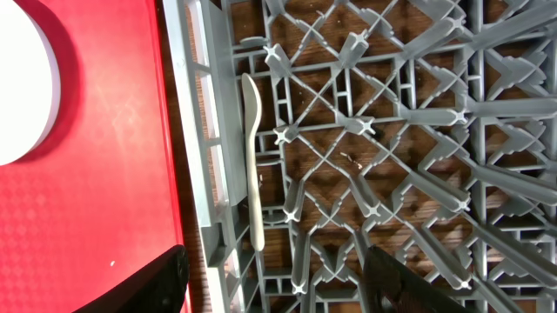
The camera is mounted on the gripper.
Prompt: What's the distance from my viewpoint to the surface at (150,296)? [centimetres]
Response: 6.8 cm

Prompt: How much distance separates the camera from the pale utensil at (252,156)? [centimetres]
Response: 25.5 cm

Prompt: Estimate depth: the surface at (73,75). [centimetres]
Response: 29.4 cm

